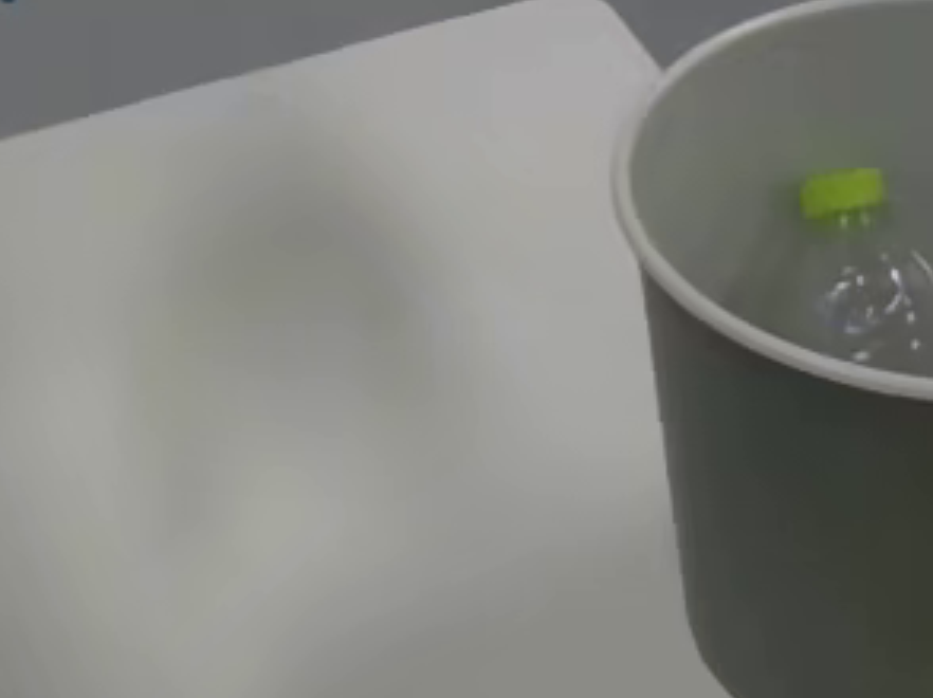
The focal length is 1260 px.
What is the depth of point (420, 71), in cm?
89.2
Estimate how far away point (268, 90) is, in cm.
90.0
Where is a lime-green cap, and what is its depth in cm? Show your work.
Pixel: (842, 191)
Endpoints: (801, 202), (884, 184)
Size in the image = sqrt((884 - 801)**2 + (202 - 184)**2) = 85 px
Actual size ~ 3.1 cm
Depth = focal length * actual size / size in the image = 1260 * 3.1 / 85 = 46.0 cm
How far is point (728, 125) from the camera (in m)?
0.454
